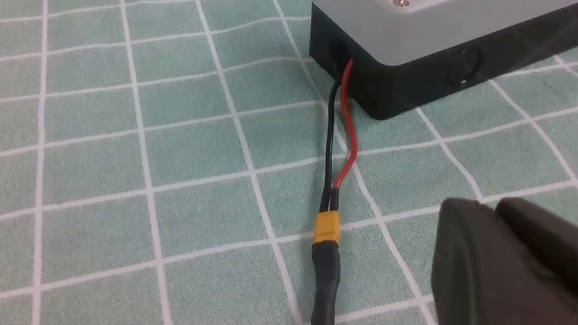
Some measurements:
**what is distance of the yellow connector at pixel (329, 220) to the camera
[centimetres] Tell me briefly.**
Estimated at 25.3 centimeters.

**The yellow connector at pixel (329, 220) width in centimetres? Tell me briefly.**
Around 1.0 centimeters across.

